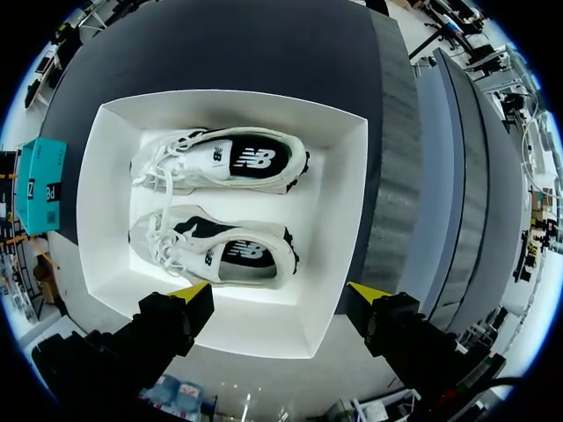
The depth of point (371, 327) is 0.07 metres.
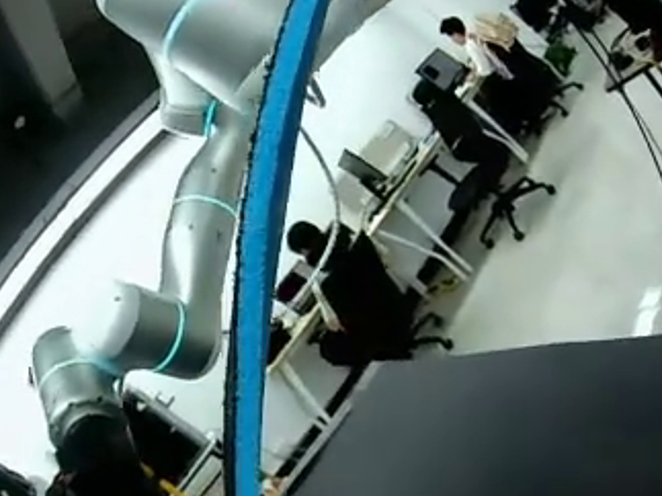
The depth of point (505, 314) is 2.19 metres.
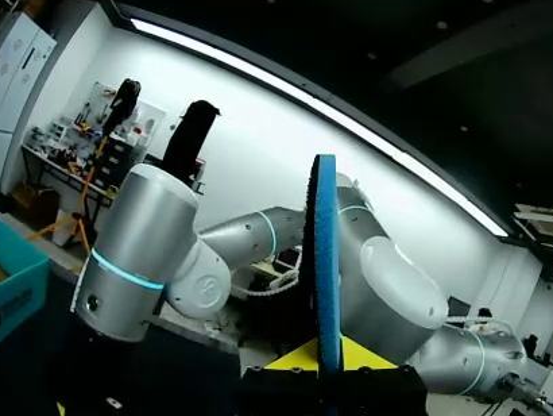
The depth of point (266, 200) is 3.21 metres.
